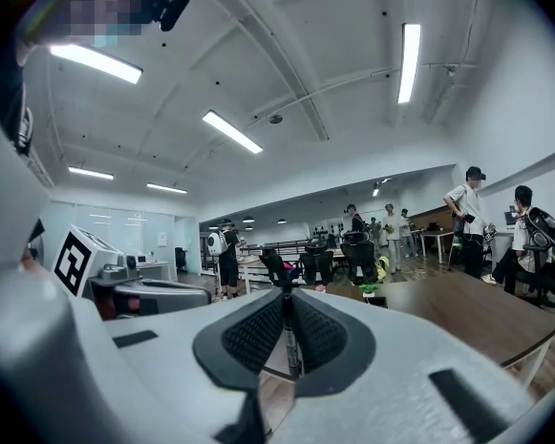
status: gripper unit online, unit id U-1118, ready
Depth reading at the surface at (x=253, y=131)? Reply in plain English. The depth of the surface at (x=253, y=131) is 2.96 m.
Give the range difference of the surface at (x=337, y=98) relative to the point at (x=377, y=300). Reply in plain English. The depth of the surface at (x=337, y=98) minus the depth of the point at (x=377, y=300) comes out to 1.54 m.
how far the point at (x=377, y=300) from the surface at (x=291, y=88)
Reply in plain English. In the real scene, the point at (x=377, y=300) and the surface at (x=291, y=88) are separated by 2.81 m, point to point.
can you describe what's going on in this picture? it's a wide fisheye view of a bright, white-walled room with long ceiling lights, tables and black chairs. several people are standing around in the background and on the right, and someone is sitting at the far right. a gripper with black textured fingers fills the bottom of the view.
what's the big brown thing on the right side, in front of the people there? a wooden-looking table
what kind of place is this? it looks like an open office or lab space with white walls and a white ceiling.
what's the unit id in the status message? the unit id is U-1118.
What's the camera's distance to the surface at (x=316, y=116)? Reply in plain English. Measured from the camera, the surface at (x=316, y=116) is 2.35 m away.
